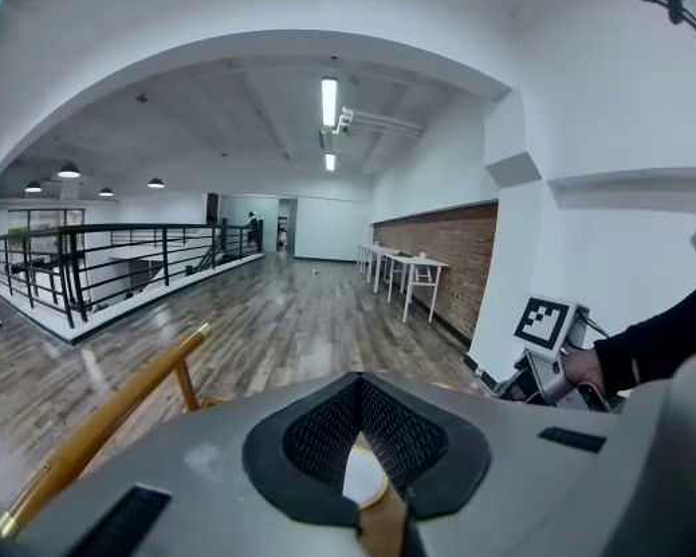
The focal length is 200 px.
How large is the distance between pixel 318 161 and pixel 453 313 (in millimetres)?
5285

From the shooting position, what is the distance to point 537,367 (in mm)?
155

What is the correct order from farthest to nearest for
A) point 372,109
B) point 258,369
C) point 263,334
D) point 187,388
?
point 372,109 > point 263,334 > point 258,369 > point 187,388

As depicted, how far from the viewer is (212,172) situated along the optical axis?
4.75 meters

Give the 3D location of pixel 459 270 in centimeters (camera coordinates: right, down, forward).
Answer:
(123.2, -8.7, 207.6)

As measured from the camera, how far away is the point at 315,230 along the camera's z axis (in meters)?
5.77

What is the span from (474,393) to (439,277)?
1.43 metres

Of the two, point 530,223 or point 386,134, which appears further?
point 386,134

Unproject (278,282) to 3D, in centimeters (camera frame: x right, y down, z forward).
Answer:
(-129.8, 7.7, 369.2)

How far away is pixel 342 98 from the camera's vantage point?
2.57 m

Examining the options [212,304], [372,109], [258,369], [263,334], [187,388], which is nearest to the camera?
[187,388]

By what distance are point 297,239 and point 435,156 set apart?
4.35 m

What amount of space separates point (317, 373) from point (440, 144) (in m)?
2.94

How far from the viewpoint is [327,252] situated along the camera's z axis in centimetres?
599.9

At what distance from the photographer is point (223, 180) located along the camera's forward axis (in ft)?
16.02

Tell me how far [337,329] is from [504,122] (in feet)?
7.48

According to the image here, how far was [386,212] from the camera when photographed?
458.4 centimetres

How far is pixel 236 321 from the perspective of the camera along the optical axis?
200.2cm

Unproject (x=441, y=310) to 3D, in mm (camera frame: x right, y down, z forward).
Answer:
(1152, 401, 2348)

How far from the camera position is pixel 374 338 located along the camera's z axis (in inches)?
77.05

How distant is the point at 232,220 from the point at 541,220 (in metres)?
6.42

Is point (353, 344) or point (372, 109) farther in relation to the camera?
point (372, 109)

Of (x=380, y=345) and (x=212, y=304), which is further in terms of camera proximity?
(x=212, y=304)
